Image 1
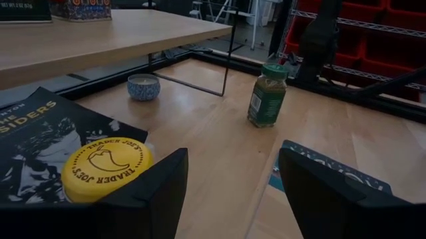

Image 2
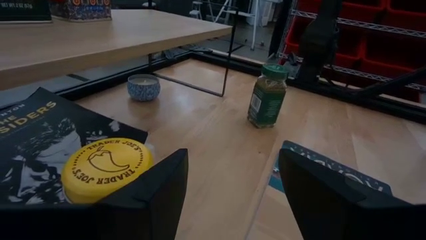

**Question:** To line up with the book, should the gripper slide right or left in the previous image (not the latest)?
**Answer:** left

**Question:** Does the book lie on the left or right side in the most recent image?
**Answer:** left

